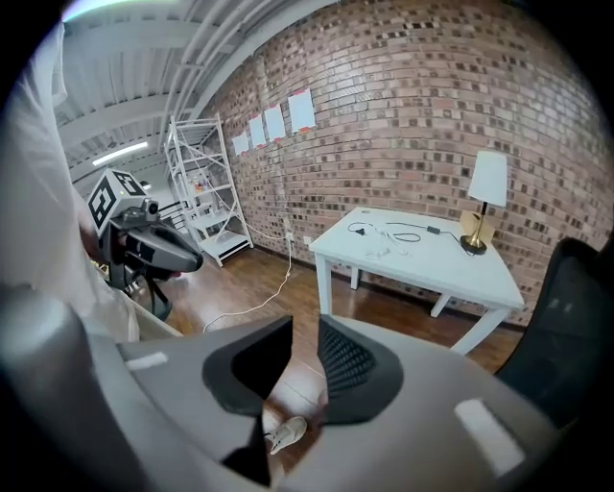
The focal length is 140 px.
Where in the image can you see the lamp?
(488, 193)

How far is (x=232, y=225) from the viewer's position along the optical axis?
2395mm

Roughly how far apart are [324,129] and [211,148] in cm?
202.7

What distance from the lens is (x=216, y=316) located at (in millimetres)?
1161

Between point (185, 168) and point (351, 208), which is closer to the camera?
point (351, 208)

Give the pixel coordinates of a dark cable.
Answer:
(412, 240)

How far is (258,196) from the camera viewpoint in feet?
5.264

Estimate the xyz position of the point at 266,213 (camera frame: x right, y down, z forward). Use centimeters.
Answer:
(-48.4, -36.3, 166.9)

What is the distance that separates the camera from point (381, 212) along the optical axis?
0.837 meters

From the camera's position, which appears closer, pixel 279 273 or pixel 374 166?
pixel 374 166

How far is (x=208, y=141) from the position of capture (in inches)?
69.78

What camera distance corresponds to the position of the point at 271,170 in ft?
4.287

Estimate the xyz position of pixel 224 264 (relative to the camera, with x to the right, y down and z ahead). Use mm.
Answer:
(-1176, 295, 1906)

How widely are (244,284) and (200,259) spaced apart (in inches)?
59.57

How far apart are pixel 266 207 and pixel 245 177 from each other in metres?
0.480

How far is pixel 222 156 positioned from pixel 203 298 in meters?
1.790

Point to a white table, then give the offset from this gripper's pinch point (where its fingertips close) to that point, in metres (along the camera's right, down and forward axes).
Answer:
[436,270], offset (0.416, 0.030, 0.254)

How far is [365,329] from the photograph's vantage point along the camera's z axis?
80 mm

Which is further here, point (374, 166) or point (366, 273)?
point (366, 273)

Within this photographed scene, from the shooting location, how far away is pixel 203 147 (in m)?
1.945
